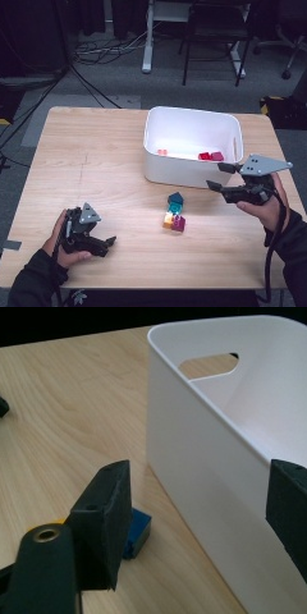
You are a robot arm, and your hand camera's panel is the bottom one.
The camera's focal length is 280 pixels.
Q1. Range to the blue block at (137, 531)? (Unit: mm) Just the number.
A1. 233

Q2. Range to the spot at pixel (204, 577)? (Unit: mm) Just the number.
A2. 240

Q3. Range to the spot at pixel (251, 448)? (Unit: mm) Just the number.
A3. 140

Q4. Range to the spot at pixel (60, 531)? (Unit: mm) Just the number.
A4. 68

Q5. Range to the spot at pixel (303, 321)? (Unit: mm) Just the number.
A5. 1321

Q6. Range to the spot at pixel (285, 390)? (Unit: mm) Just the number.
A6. 308

